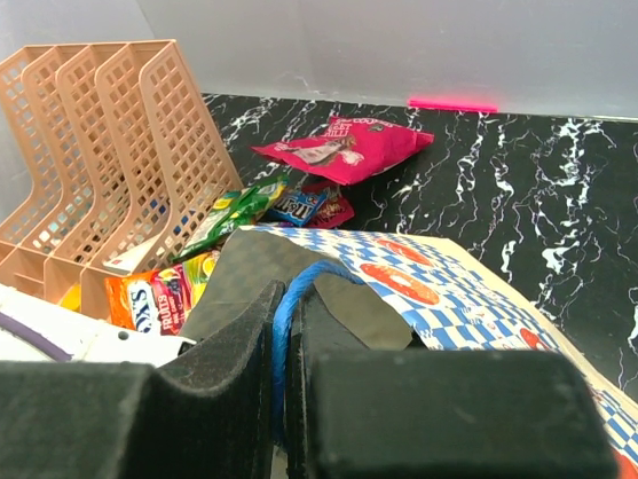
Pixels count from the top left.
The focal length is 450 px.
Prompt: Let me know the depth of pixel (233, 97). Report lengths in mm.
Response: 1007

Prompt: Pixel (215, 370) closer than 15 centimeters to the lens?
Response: yes

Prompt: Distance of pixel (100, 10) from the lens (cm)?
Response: 89.7

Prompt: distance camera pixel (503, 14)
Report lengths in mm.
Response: 673

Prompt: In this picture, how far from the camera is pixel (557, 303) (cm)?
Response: 51.5

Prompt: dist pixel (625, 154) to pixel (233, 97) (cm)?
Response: 75.5

